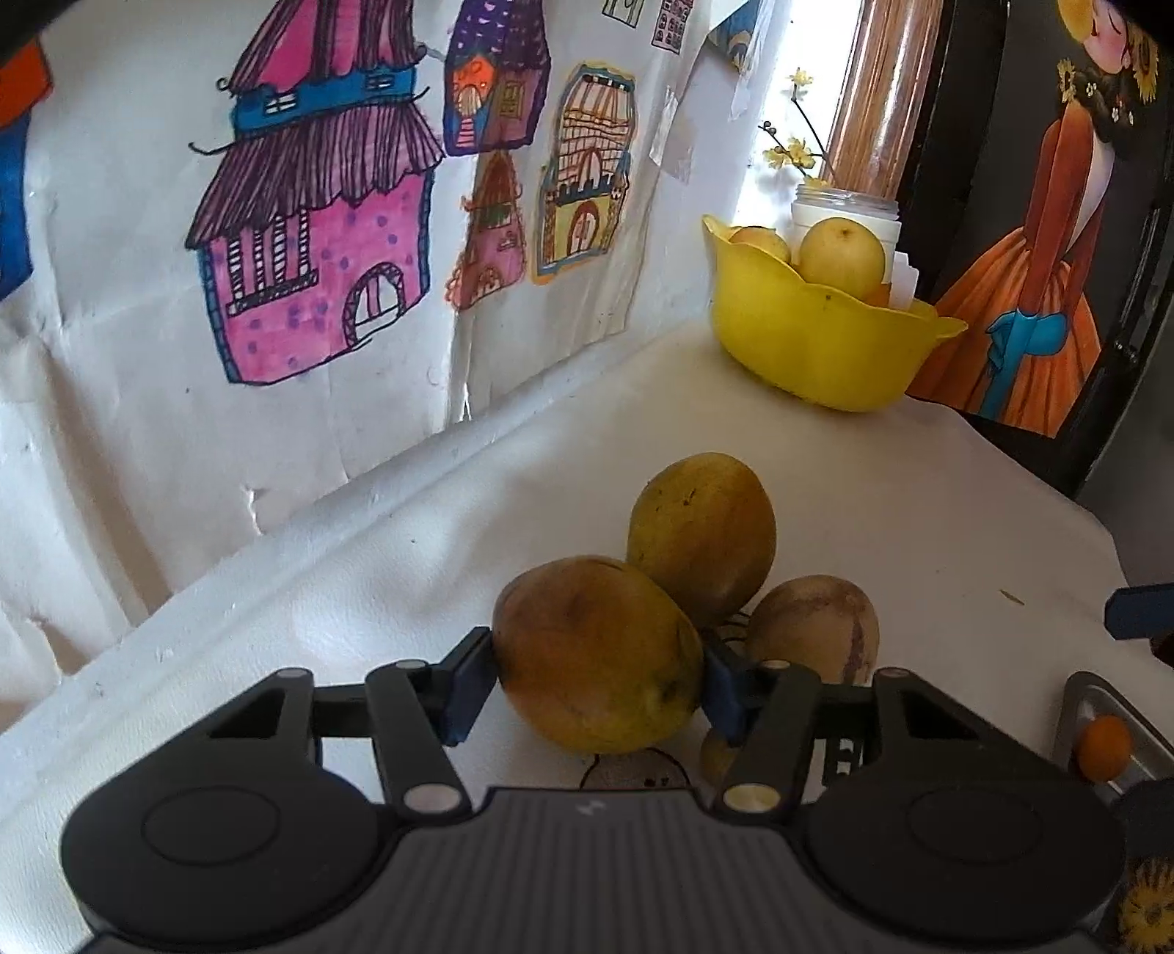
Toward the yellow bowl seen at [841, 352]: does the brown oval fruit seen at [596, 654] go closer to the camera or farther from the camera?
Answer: farther
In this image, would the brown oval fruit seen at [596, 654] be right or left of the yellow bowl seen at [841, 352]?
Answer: left
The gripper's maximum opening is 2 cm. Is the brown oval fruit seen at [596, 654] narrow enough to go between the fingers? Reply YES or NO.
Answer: NO
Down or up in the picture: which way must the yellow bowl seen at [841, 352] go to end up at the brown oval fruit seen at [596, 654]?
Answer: down
